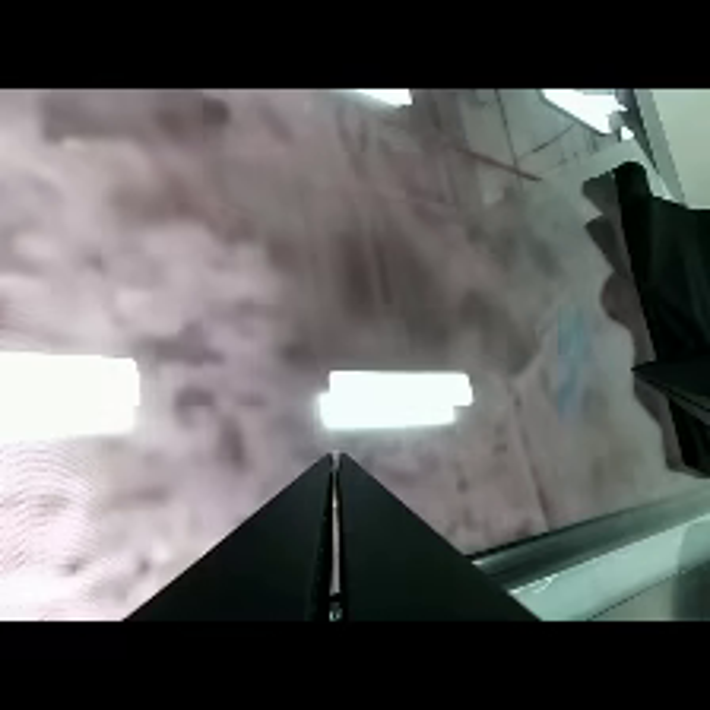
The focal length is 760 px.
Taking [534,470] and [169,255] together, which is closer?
[169,255]

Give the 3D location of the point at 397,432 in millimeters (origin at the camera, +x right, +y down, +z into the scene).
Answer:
(41, 40, 470)

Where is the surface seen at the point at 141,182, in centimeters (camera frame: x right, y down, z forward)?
(-9.2, -9.0, 36.9)

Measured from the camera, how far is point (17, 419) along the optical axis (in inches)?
11.69

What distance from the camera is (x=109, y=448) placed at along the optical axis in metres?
0.324

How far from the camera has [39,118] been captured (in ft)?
1.102

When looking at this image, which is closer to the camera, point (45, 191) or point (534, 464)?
point (45, 191)

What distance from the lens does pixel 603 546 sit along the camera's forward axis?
0.637 meters

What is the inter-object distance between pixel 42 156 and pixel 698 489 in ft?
2.424

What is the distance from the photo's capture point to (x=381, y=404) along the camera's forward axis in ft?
1.524

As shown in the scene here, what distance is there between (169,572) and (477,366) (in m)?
0.299

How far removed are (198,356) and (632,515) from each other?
1.652ft

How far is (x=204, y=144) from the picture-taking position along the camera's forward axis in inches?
16.00

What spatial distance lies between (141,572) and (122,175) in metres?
0.183

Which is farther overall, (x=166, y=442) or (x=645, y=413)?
(x=645, y=413)

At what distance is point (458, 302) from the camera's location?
55.3cm

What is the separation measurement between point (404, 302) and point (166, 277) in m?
0.189

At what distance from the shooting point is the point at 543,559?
0.572 metres

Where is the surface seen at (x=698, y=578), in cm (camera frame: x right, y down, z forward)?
(36.0, 20.7, 74.5)

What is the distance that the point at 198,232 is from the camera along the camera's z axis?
15.28 inches

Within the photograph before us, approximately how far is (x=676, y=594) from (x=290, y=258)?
1.674 feet
